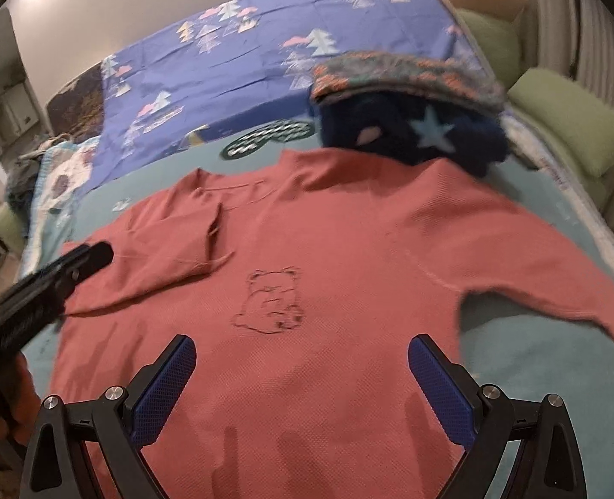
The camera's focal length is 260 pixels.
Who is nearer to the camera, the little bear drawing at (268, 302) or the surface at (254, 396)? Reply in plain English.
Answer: The surface at (254, 396), it seems.
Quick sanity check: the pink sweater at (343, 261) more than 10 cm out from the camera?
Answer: Yep
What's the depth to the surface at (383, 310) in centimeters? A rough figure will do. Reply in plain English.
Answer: Roughly 16 cm from the viewpoint.
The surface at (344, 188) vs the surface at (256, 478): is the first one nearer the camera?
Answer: Nope
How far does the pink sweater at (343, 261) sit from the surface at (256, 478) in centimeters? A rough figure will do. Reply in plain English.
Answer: They're about 15 cm apart.
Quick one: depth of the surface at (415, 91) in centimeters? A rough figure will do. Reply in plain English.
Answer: Its depth is about 20 cm.
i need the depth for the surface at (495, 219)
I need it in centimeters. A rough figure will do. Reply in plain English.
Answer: I'd say 20 cm.
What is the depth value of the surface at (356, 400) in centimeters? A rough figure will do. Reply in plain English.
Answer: Close to 13 cm.
